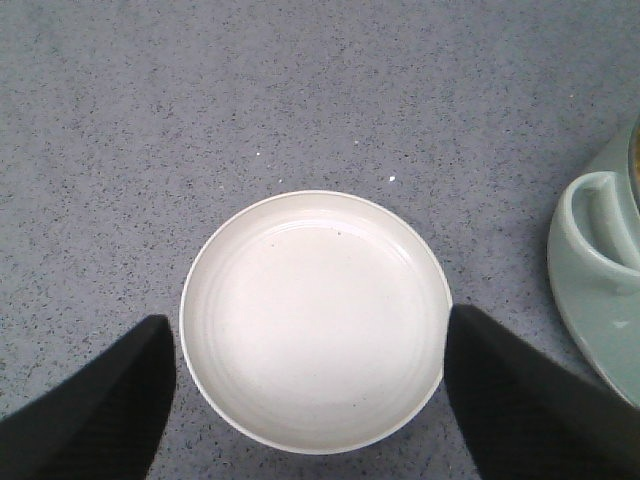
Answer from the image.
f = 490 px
**How far into the scene is point x=164, y=281, counting from the camera? Give it in cm. Just the number.**
39.4

**Tell me the distance from the viewpoint to point x=463, y=204. Give it in cm. Just the number.**
43.3

**From the camera, how far is point x=432, y=165? Give it in cm. Just the number.**
45.5

**Depth to point x=342, y=70, please. Give it in cm. Just the number.**
51.9

**Compare the depth of point x=312, y=423 and point x=112, y=404. Which is farther?**
point x=312, y=423

